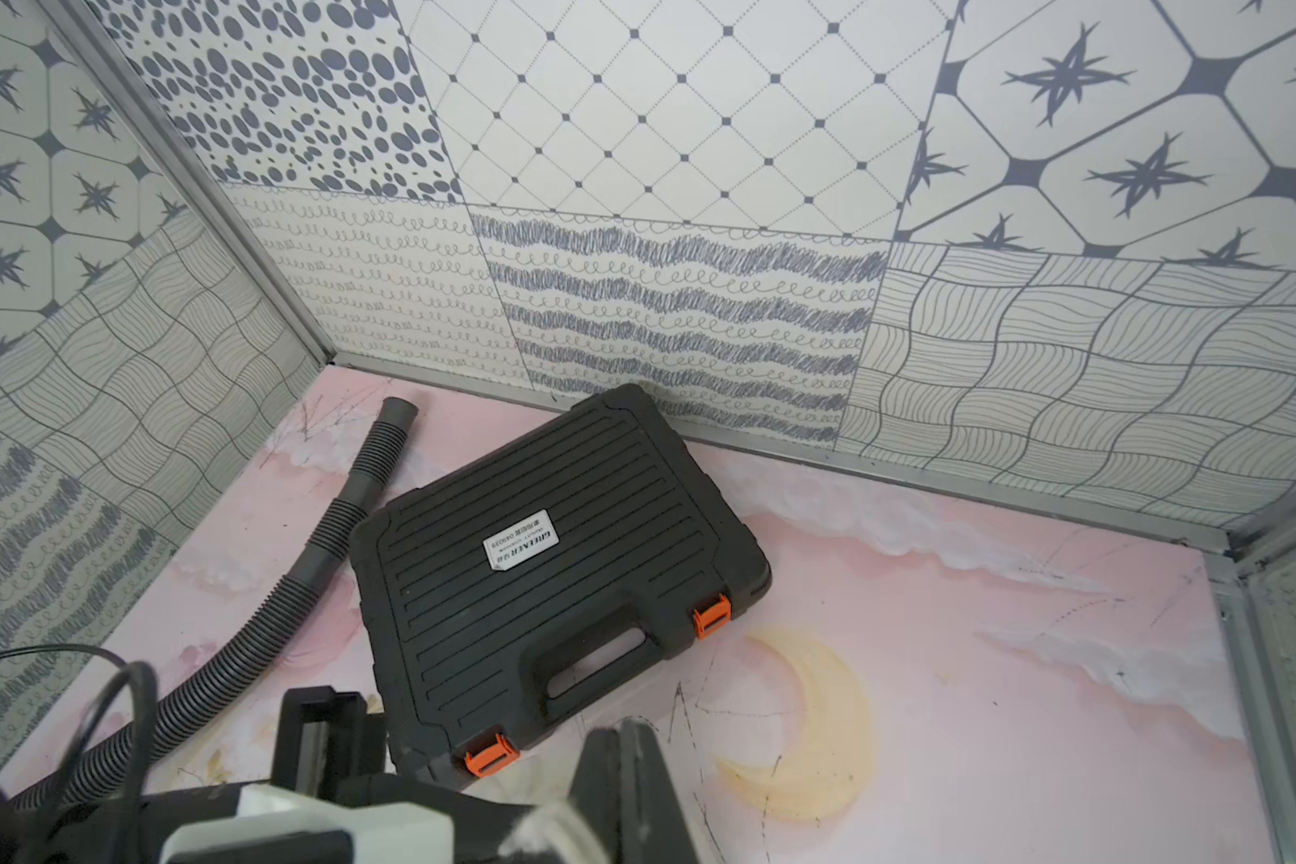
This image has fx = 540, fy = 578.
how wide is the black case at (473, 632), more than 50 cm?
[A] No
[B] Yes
[A] No
